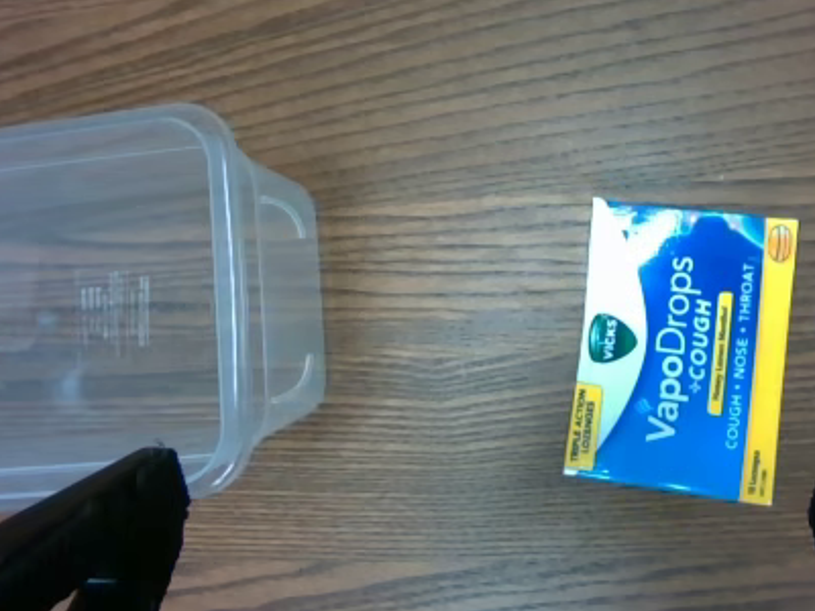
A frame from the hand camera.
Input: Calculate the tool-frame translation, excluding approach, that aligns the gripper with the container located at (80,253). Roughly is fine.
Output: left by 21 cm and down by 7 cm
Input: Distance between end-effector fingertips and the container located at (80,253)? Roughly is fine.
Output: 32 cm
